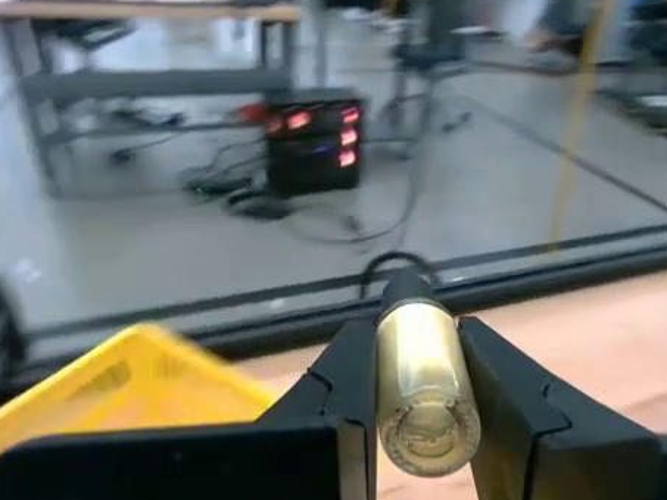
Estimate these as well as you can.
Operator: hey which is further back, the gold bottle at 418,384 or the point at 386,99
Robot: The point at 386,99
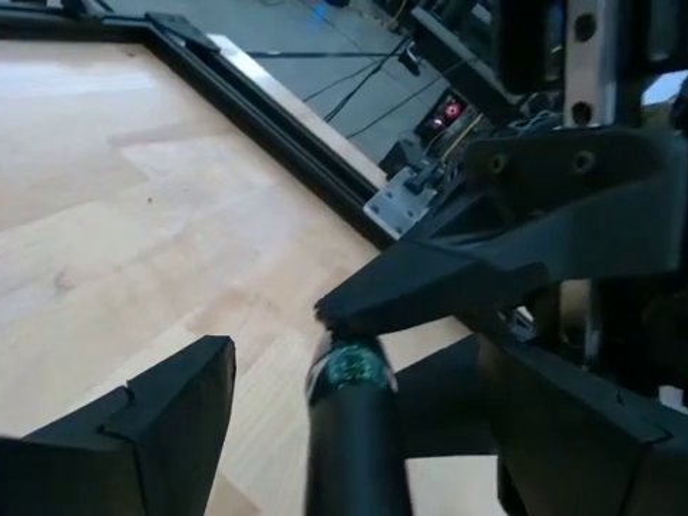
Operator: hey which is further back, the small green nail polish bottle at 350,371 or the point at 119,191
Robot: The point at 119,191
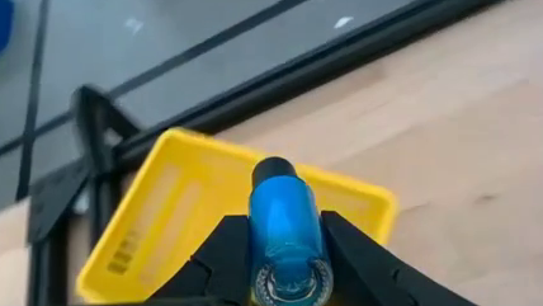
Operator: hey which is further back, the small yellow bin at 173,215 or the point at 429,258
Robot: The small yellow bin at 173,215
